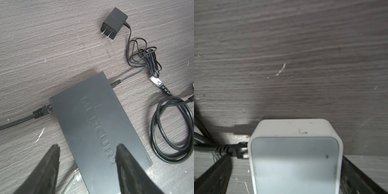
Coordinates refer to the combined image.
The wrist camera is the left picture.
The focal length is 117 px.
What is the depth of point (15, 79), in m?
0.207
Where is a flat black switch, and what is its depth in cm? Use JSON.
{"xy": [96, 122], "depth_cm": 18.6}
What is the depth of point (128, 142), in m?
0.184
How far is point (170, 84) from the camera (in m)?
0.250
